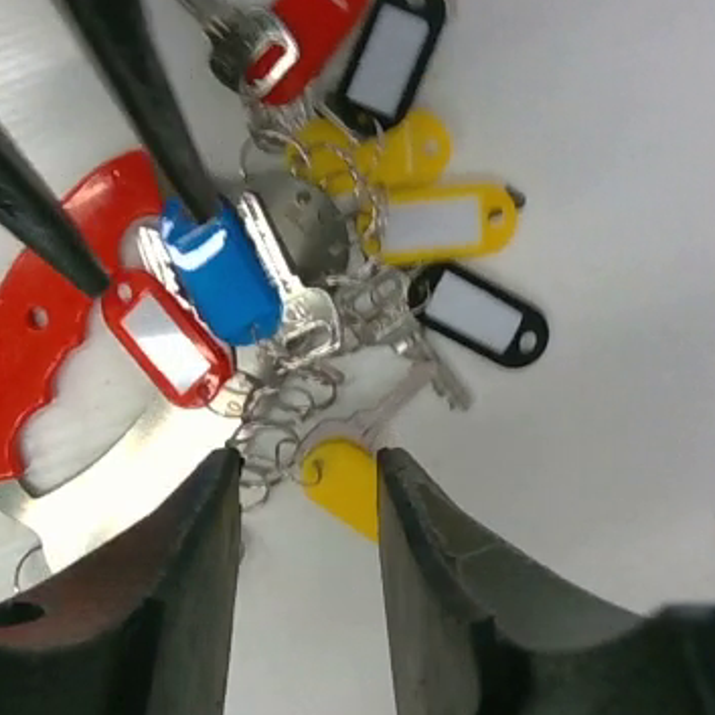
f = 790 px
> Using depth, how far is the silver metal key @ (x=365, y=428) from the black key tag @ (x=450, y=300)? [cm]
4.8 cm
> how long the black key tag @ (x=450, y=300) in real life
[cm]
4.8 cm
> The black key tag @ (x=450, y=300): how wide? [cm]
2.1 cm
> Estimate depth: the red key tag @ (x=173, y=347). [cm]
24.2 cm
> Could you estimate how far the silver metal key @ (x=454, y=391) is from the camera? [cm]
25.1 cm
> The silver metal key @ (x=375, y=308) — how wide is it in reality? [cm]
2.0 cm
